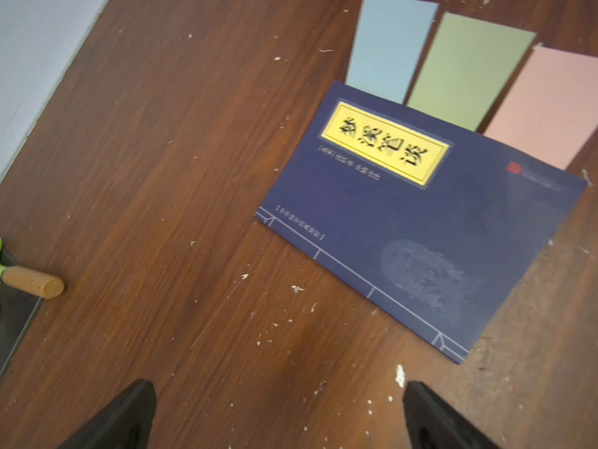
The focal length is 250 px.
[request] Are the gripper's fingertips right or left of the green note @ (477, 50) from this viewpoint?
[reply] left
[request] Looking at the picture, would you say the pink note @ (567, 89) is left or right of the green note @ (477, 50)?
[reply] right
